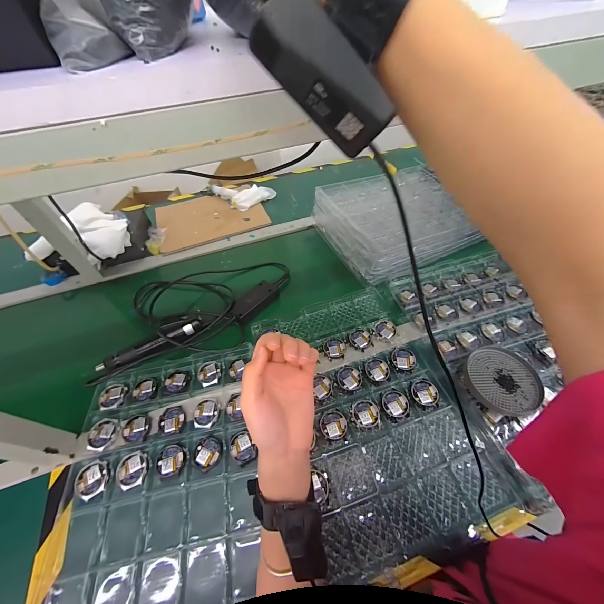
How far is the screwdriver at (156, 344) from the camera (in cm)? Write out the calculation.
Opposite edges: (95, 370), (202, 321)
Physical size across the line of sight ≈ 24.6 cm
Apparent size = √((202 - 95)² + (370 - 321)²) = 118 px
Focal length ≈ 260 px
Distance from the camera = focal length × physical size / apparent size = 260 × 24.6 / 118 = 54.2 cm
